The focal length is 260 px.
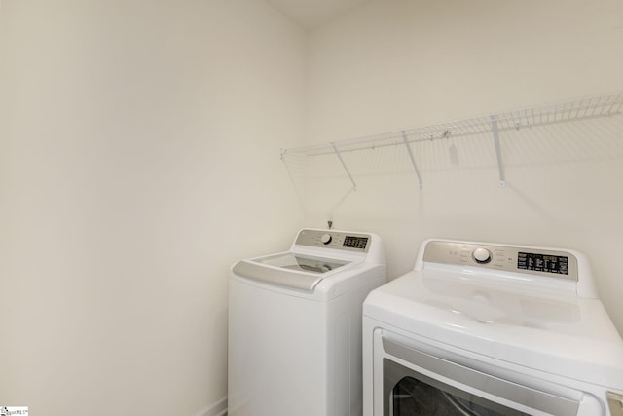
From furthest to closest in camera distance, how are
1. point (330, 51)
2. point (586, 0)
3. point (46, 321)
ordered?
point (330, 51) → point (586, 0) → point (46, 321)

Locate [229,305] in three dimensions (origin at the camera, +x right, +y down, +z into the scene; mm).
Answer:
(-446, 528, 1422)

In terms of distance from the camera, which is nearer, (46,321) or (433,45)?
(46,321)

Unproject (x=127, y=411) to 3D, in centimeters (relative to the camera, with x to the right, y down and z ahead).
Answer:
(-84, 93, 120)

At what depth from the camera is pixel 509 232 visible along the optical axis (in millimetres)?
1361

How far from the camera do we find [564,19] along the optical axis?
4.09 feet

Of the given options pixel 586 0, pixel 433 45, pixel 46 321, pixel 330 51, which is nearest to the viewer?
pixel 46 321

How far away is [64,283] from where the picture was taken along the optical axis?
1.04 meters

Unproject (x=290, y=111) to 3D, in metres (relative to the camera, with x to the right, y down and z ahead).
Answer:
(-0.17, -0.77, 2.09)

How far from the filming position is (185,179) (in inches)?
55.4

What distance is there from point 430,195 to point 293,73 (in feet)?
4.70

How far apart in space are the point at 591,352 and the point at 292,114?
2.02 meters

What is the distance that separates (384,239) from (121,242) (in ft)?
4.87

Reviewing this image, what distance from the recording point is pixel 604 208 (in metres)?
1.16

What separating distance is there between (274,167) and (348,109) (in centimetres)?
71

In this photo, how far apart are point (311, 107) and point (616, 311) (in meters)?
2.13

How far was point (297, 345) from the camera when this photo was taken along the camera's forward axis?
113 centimetres

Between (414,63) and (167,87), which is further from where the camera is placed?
(414,63)

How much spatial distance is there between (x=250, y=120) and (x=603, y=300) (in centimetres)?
205

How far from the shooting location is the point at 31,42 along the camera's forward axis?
0.96 meters

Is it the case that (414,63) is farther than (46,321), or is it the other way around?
(414,63)

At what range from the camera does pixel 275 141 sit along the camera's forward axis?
195cm

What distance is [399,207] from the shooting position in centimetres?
172
